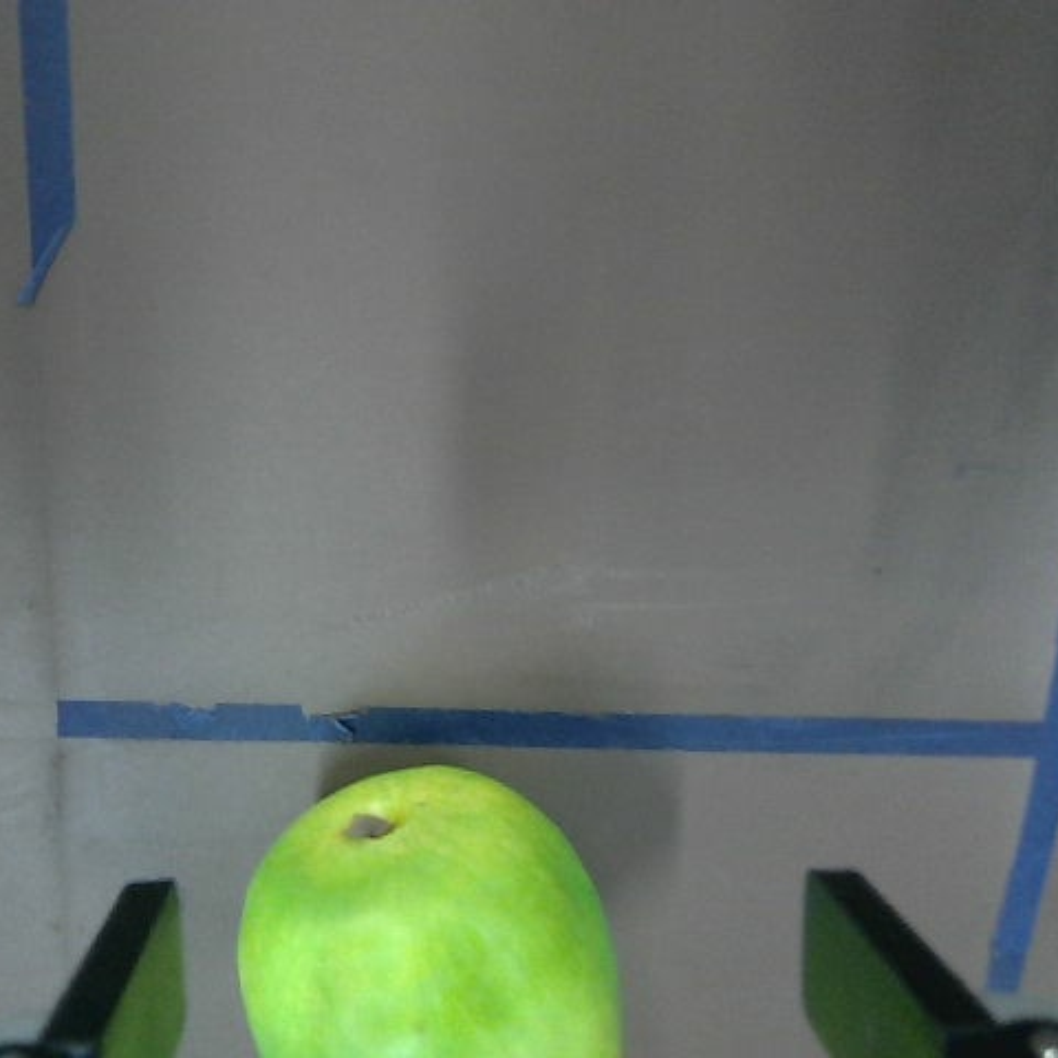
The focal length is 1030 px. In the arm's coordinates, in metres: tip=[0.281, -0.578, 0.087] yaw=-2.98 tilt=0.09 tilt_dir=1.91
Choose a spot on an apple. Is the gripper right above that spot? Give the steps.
Apple: pixel (422, 920)
Spot straight below the gripper: (453, 691)
Error right in the picture ≈ -0.009 m
Error up in the picture ≈ -0.025 m
Picture right, in the arm's axes = (cos(yaw), sin(yaw)) = (cos(-2.98), sin(-2.98)) = (-0.987, -0.161)
Picture up, in the arm's axes = (-sin(yaw), cos(yaw)) = (0.161, -0.987)
Move = error right × picture right + error up × picture up = -0.009 × (-0.987, -0.161) + (-0.025) × (0.161, -0.987) = (0.005, 0.026) m
Goal = tip + move = (0.281, -0.578) + (0.005, 0.026) = (0.286, -0.552) m
Distance to move = √(0.005² + 0.026²) = 0.026 m
Lined up (within 0.02 m)? 0.026 ≥ 0.02, so no
